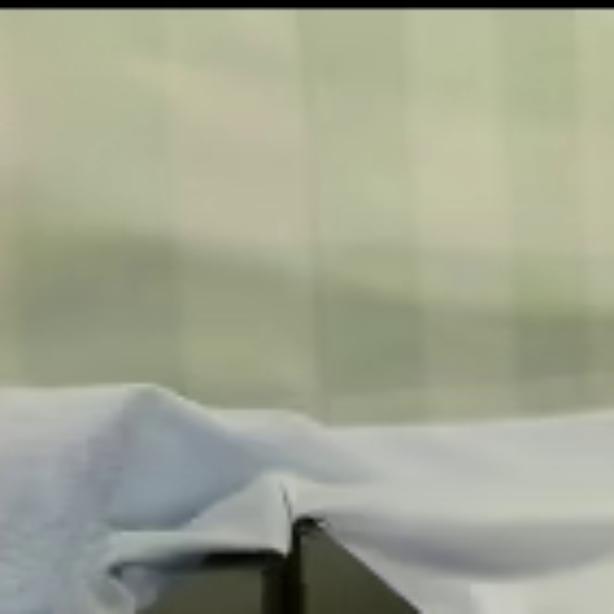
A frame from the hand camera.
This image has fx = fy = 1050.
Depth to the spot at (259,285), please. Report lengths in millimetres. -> About 254 millimetres.
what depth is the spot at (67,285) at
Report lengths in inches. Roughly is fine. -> About 9 inches.
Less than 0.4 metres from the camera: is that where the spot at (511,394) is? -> Yep.
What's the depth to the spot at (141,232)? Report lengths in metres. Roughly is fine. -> About 0.23 metres.
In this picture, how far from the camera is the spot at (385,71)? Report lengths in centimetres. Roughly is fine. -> About 29 centimetres.
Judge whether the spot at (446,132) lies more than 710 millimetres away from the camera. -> Nope.
